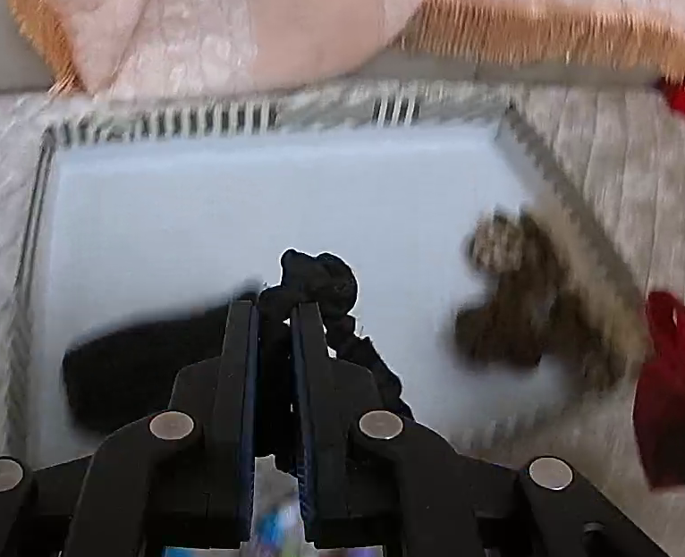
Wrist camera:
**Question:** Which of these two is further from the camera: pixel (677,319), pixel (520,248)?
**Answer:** Pixel (520,248)

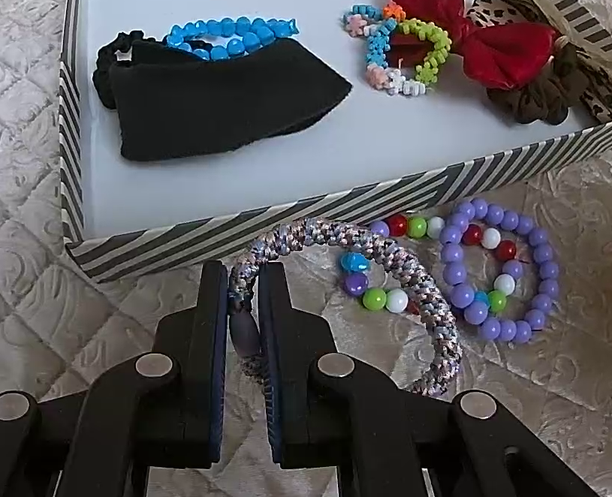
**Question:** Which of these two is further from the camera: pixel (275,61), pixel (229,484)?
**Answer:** Pixel (275,61)

